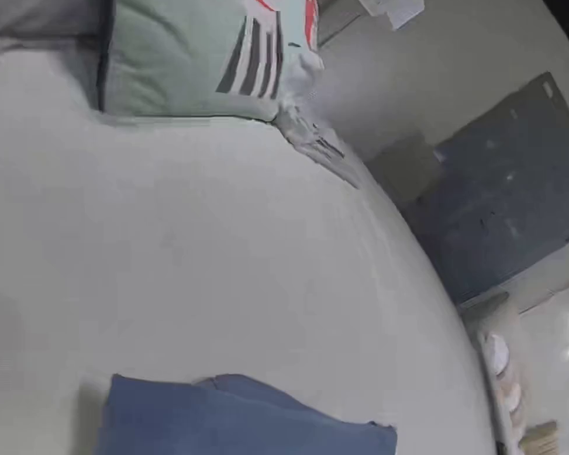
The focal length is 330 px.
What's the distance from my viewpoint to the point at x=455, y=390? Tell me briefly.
Around 70 centimetres.

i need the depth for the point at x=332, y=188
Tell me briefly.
It's about 67 centimetres away.

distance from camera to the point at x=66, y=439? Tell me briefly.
I'd say 10 centimetres.

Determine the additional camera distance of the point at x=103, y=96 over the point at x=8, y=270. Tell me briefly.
About 13 centimetres.

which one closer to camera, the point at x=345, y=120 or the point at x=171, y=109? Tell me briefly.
It looks like the point at x=171, y=109 is nearer.

